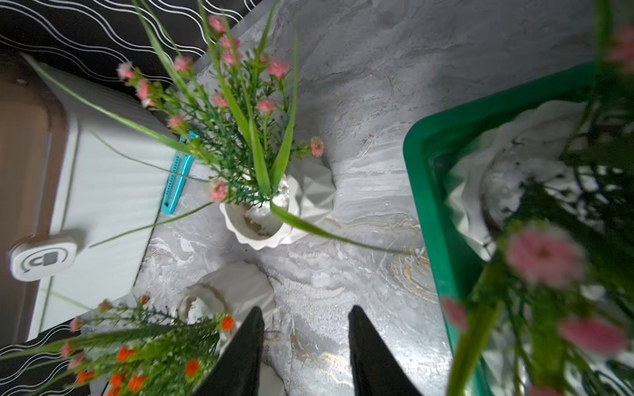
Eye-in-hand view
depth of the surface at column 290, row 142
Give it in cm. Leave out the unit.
12.3

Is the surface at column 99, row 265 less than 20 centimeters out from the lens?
No

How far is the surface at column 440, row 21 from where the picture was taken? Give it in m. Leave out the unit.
0.189

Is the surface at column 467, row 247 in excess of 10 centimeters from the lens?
Yes

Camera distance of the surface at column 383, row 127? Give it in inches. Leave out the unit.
8.4

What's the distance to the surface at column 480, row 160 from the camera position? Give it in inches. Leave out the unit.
4.6

